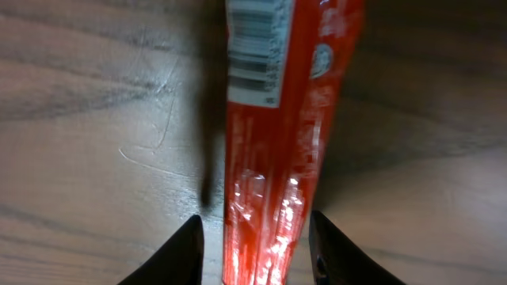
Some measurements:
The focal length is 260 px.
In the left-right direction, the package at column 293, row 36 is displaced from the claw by 1 centimeter right.
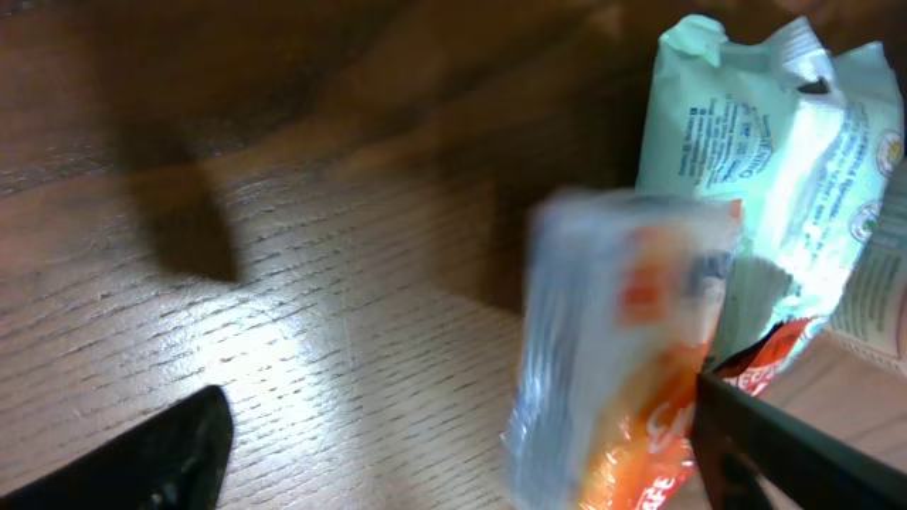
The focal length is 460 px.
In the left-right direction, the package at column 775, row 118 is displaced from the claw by 8 centimeters right.
